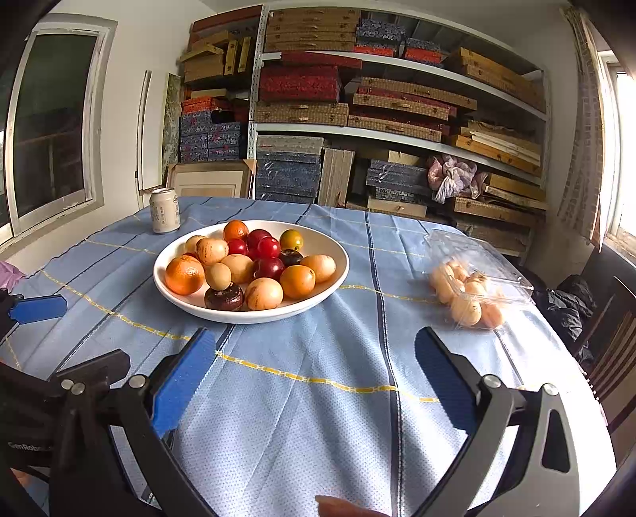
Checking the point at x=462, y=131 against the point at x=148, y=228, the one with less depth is the point at x=148, y=228.
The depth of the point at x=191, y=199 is 69.9 cm.
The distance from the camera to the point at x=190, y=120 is 134.1 cm.
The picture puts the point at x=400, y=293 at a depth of 31.8 cm.
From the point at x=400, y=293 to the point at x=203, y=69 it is 180.8 cm.
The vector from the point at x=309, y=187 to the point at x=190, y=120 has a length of 100.6 cm.
